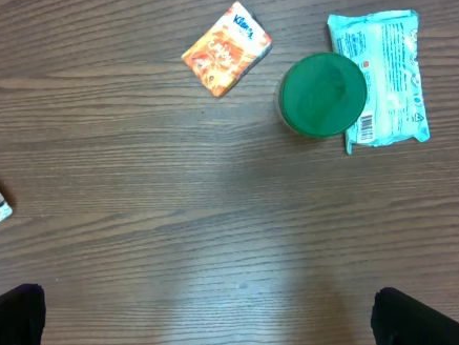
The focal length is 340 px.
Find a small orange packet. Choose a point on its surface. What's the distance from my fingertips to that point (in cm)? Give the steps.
Where the fingertips would meet: pixel (210, 303), depth ≈ 9.5 cm
Small orange packet: pixel (231, 47), depth ≈ 32.0 cm
Ahead = object depth - fingertip depth = 32.0 - 9.5 = 22.5 cm
Right of the fingertips ≈ 1.9 cm
Down from the fingertips ≈ -15.7 cm
Total distance = sqrt(ahead^2 + right^2 + down^2) = sqrt(22.5^2 + 1.9^2 + (-15.7)^2) = 27.5 cm
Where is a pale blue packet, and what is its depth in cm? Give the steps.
Pixel: (374, 38)
Edges: (372, 13), (391, 143)
Apparent size = sqrt((391 - 372)^2 + (143 - 13)^2) = 131 px
True size ≈ 11.9 cm
Depth = focal length * true size / apparent size = 340 * 11.9 / 131 = 30.9 cm
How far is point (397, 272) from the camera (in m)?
0.367
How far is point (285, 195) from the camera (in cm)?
36.7
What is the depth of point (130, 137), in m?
0.376
